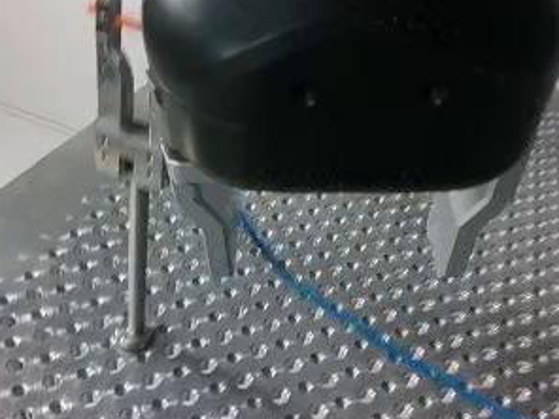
Which of pixel (257, 201) or pixel (193, 293) is the shorter distance from the camera?
Pixel (193, 293) is in front.
What is the depth value of pixel (95, 250)? Roughly is fine.
It's roughly 13 inches from the lens.
distance from camera to pixel (541, 268)? Roughly is fine.
That's 16 inches.
Estimate the distance between the camera and pixel (374, 312). Roughly is fine.
About 13 inches.
At what distance from the camera does pixel (119, 308) appear? Roughly is fine.
Around 12 inches.
